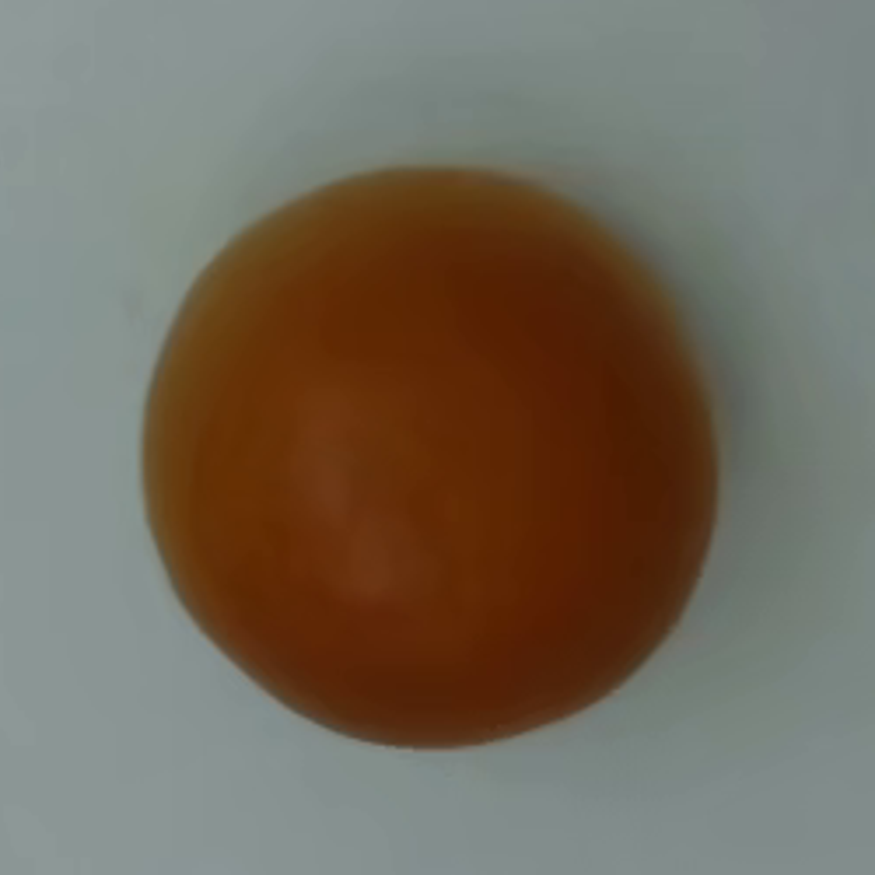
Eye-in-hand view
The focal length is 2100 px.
- The smooth orange-red fruit less wide than 0.03 m?
- nope
- Give me the range from the camera to the smooth orange-red fruit. A rough figure will do.
- 0.22 m
